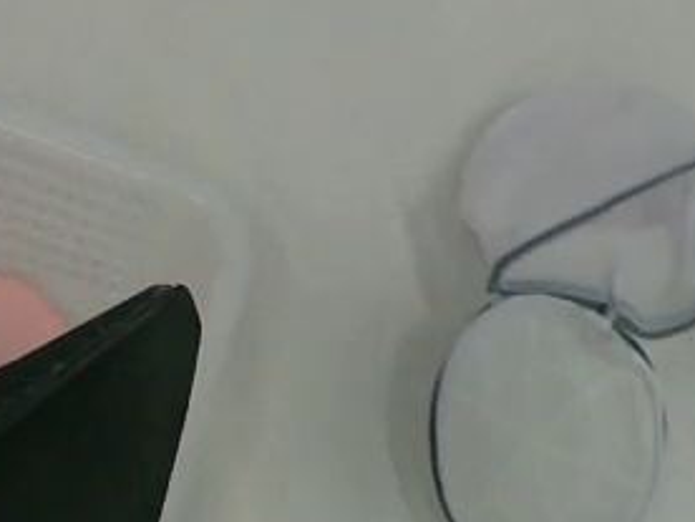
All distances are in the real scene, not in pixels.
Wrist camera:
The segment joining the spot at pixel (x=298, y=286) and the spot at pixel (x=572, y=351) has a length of 16.6cm.
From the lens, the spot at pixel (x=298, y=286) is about 57.6cm away.
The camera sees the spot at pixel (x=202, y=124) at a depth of 59.7cm.
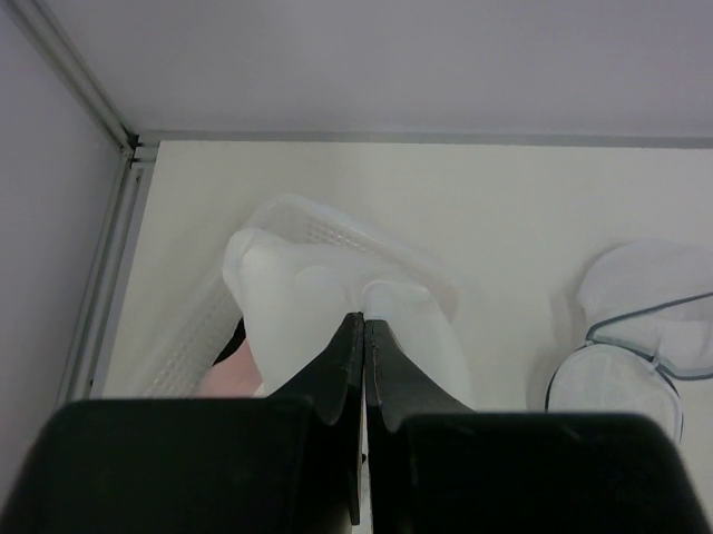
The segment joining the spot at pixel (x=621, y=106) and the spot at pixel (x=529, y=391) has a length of 44.6cm.
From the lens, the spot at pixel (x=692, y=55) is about 55.9cm away.
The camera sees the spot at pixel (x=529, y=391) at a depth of 52.8cm.
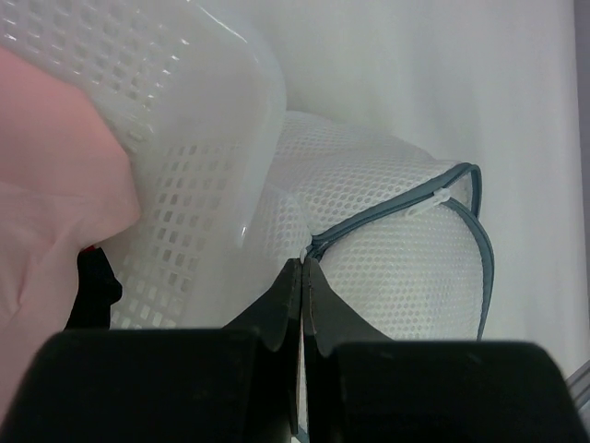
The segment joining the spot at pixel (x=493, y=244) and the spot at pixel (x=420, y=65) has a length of 25.1cm.
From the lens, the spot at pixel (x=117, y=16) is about 16.6cm away.
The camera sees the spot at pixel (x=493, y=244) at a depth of 47.7cm.
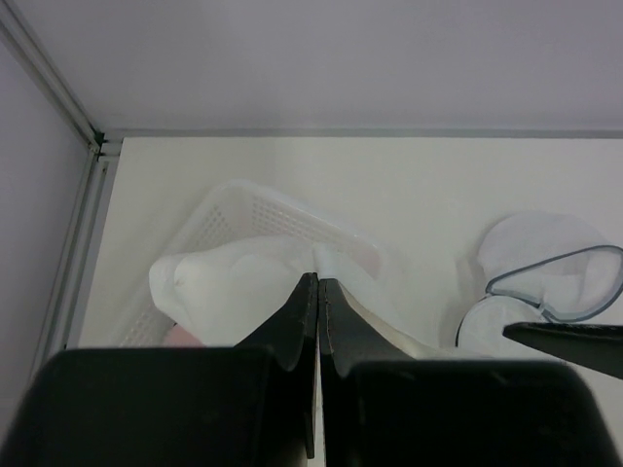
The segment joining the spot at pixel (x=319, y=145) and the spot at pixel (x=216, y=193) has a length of 25.2cm.
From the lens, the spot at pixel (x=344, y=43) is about 56.5cm away.
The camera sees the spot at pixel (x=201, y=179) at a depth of 65.7cm.
